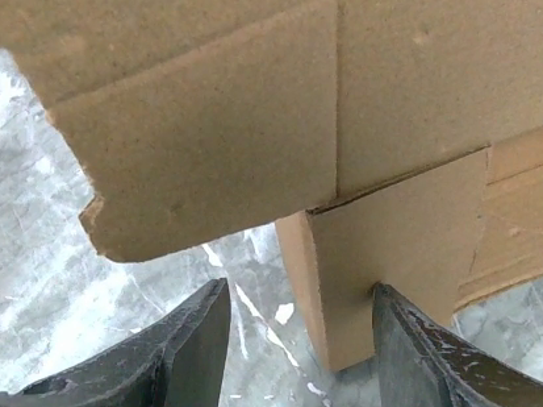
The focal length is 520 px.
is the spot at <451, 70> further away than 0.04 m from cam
Yes

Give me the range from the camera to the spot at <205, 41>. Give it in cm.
6.8

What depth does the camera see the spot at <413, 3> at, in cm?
7.4

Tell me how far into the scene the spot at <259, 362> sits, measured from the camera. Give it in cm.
19.1

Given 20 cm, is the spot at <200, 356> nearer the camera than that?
Yes

